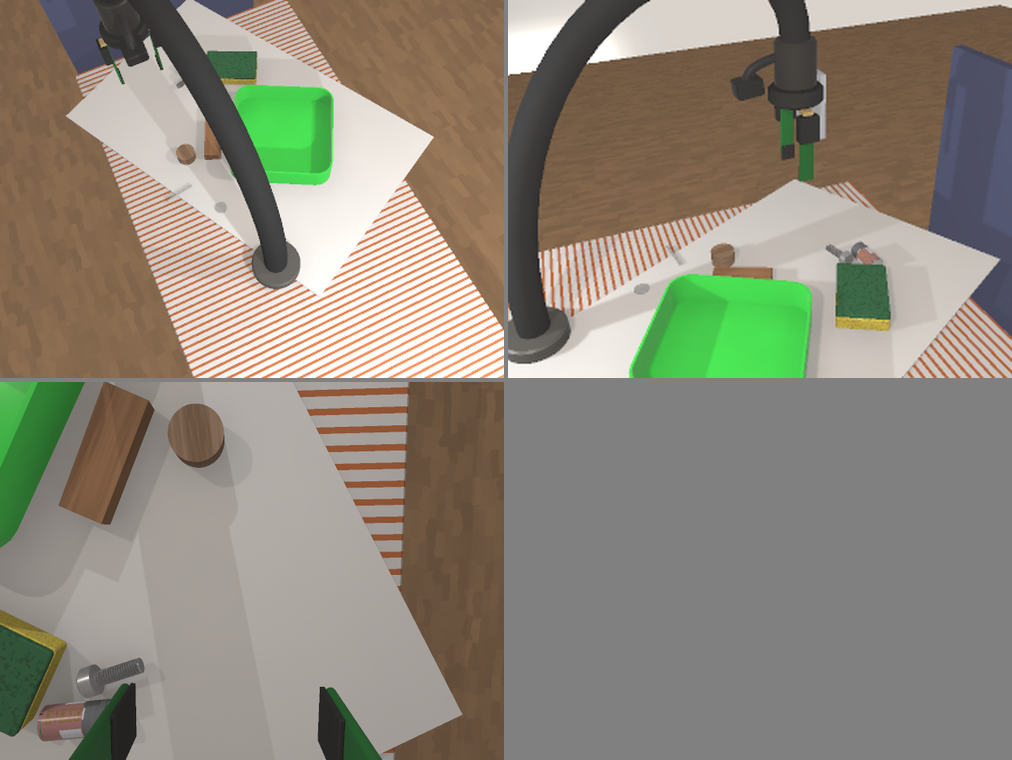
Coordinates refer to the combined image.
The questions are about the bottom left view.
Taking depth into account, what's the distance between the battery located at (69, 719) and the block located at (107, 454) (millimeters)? 192 mm
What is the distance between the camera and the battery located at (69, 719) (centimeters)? 24.3 cm
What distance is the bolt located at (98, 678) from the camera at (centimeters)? 24.9 cm
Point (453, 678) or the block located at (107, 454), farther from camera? point (453, 678)
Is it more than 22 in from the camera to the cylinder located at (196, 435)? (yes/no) no
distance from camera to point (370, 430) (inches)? 10.2 in
